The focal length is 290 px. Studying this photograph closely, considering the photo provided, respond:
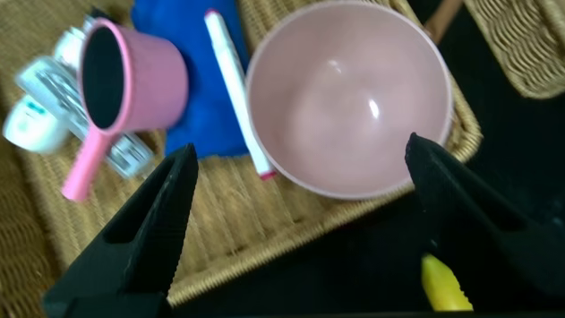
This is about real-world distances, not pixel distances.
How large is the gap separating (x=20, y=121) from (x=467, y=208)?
0.34 m

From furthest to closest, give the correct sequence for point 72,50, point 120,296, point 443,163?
point 72,50 > point 443,163 > point 120,296

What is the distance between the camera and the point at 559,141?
0.903 feet

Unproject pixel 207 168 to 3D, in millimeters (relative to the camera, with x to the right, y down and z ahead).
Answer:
(-74, 10, 283)

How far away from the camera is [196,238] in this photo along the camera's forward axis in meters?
0.27

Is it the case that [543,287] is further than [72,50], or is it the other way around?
[72,50]

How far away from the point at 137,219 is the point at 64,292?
0.083 feet

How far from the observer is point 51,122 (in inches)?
10.25

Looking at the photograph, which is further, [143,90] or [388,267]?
[388,267]

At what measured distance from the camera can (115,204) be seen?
11.15 inches

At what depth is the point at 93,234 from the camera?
280 millimetres

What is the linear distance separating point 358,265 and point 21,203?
1.077 feet

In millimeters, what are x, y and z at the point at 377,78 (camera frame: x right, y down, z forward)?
(83, -71, 254)

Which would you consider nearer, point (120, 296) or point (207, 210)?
point (120, 296)

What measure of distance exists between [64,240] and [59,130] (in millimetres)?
109

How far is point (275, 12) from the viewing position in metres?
0.30

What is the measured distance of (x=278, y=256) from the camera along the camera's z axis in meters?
0.28

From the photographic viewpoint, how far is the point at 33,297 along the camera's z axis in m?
0.24

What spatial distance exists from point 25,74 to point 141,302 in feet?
0.93

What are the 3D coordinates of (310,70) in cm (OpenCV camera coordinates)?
(2.5, -8.0, 26.0)

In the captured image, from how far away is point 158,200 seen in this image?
8.7 cm

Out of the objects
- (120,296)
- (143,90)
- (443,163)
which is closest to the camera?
(120,296)

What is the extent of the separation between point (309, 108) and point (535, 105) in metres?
0.22
